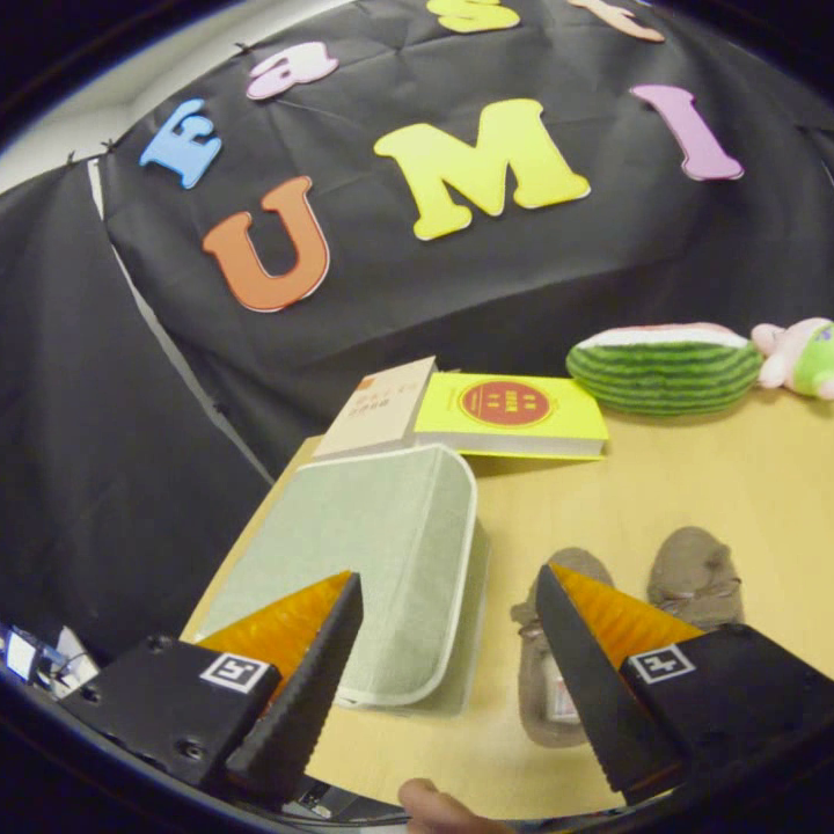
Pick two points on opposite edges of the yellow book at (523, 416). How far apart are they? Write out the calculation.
Real size: about 26.1 cm
Edge pixels: (418, 410), (603, 421)
Size in the image = sqrt((603 - 418)^2 + (421 - 410)^2) = 185 px
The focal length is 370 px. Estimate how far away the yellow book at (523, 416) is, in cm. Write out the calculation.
Distance = focal length * real size / size in the image = 370 * 26.1 / 185 = 52.2 cm
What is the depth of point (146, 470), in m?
0.72
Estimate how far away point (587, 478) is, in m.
0.45
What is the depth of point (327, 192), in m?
0.58
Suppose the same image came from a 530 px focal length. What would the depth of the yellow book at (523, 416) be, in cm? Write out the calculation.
Distance = focal length * real size / size in the image = 530 * 26.1 / 185 = 74.8 cm
